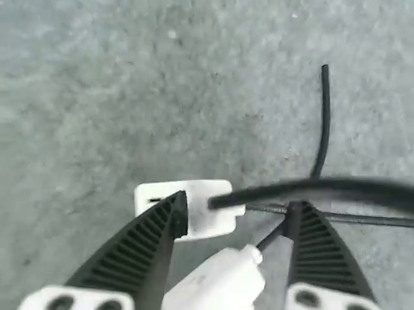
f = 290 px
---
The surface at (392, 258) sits 17.8 centimeters from the camera.
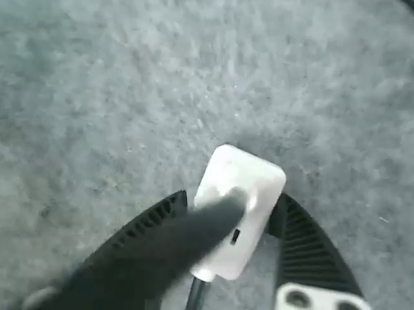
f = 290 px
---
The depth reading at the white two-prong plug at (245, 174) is 11.6 centimeters.
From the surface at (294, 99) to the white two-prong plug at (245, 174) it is 3.8 centimeters.
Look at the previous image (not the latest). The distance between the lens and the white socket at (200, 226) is 15.3 centimeters.
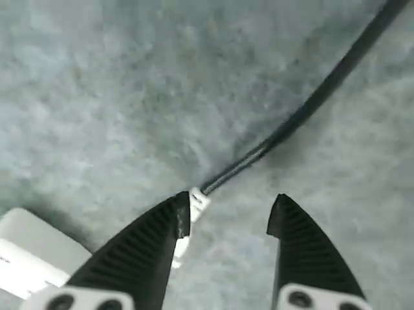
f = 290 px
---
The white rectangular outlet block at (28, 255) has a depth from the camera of 12.4 centimeters.
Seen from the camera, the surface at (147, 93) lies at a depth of 11.6 centimeters.
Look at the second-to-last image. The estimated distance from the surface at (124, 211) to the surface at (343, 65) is 11.5 centimeters.
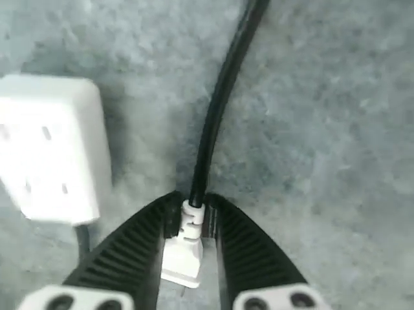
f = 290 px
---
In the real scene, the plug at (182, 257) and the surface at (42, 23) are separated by 10.4 centimeters, point to point.
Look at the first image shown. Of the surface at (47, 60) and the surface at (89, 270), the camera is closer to the surface at (89, 270).
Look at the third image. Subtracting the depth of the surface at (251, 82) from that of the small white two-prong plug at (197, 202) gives 2.5 centimeters.
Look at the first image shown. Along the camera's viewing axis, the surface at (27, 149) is 15.7 centimeters out.
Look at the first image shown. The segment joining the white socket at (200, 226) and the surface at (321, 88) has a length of 11.2 centimeters.
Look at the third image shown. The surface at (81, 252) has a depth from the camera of 14.7 centimeters.
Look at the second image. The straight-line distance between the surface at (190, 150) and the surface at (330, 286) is 7.5 centimeters.
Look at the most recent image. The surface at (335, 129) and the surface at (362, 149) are 1.5 centimeters apart.
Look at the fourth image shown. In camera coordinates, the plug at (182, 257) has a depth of 12.9 centimeters.
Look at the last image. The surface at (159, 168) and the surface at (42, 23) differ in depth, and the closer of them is the surface at (42, 23).
